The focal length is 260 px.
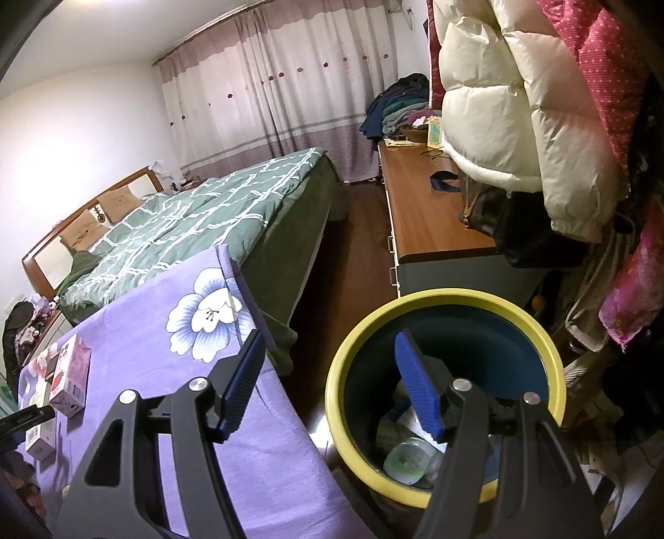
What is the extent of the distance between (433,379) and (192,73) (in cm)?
369.2

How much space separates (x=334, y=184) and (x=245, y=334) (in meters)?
1.92

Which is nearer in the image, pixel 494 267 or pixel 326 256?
pixel 494 267

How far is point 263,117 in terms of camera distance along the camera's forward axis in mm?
2489

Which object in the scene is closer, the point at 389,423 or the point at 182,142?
the point at 389,423

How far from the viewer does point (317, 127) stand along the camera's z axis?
2.50m

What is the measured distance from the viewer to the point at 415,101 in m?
1.68

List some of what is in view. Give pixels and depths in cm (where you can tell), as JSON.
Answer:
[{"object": "green box", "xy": [39, 435]}, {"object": "carton", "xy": [70, 373]}, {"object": "wooden dresser", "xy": [423, 216], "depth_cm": 68.8}, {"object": "yellow-rimmed blue bin", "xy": [345, 365], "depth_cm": 23.2}]

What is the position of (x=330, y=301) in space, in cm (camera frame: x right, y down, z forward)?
(0.9, 16.5, 140.3)

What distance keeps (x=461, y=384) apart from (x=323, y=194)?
168.3cm

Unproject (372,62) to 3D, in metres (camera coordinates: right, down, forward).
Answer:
(0.462, -2.241, 2.021)

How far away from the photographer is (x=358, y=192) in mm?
2624

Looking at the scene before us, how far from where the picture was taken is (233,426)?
65 millimetres

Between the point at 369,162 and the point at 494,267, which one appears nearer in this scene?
the point at 494,267

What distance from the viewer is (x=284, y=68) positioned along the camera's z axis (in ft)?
6.93

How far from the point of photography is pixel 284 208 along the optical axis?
43.44 inches

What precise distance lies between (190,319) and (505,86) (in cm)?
43.7

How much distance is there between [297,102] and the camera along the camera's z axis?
7.711 ft
